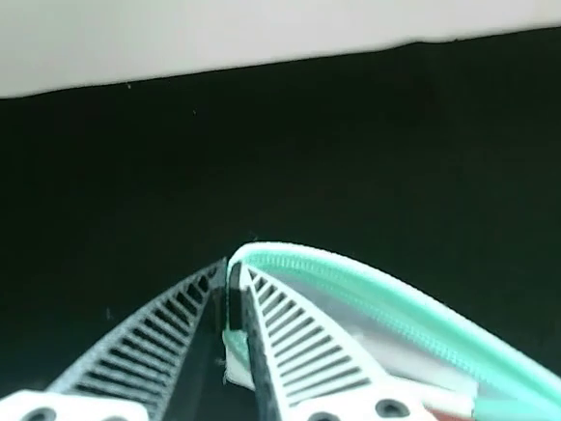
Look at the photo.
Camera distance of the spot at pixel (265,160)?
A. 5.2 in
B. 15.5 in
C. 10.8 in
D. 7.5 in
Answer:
C. 10.8 in
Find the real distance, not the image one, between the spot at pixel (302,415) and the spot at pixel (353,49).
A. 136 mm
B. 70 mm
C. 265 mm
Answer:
C. 265 mm
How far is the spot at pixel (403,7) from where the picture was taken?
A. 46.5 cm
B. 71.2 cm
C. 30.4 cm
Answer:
C. 30.4 cm
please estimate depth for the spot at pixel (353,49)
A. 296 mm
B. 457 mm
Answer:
A. 296 mm
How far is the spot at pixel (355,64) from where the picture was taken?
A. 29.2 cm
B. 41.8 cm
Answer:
A. 29.2 cm
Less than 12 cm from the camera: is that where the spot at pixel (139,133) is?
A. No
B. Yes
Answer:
A. No
